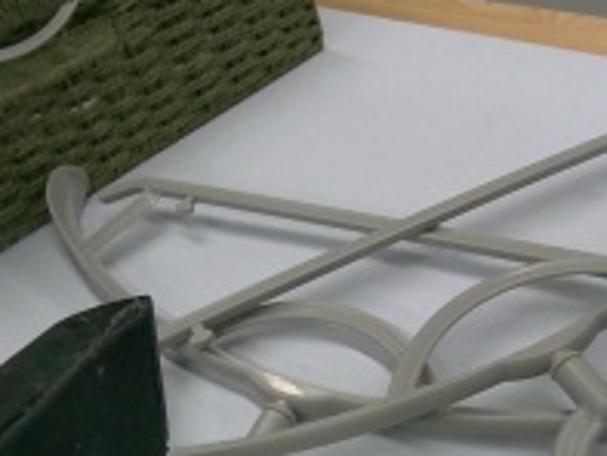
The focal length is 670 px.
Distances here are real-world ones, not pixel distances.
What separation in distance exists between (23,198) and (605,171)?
12.50 inches

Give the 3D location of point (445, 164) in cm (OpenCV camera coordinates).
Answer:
(7.9, -3.5, 36.6)

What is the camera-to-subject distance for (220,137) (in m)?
0.451

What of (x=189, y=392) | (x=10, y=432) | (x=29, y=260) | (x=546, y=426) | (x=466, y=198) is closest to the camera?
(x=10, y=432)

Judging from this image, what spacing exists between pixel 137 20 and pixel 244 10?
76mm

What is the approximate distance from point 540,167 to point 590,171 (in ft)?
0.105

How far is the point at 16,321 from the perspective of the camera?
1.155ft

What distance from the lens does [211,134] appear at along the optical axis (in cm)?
45.9

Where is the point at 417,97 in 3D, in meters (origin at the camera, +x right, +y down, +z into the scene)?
(0.074, -0.084, 0.431)

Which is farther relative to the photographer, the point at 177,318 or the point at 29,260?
the point at 29,260

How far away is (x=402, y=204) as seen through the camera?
34.8 cm

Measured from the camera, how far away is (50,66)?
40.1cm

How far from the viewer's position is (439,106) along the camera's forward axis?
0.415 metres

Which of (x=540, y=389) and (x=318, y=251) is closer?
(x=540, y=389)

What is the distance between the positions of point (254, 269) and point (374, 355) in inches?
3.49

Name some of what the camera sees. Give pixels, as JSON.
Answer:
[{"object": "hangers", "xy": [451, 220]}]

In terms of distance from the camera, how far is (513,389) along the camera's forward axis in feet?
0.794

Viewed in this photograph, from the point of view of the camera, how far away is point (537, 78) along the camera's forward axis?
1.354 feet
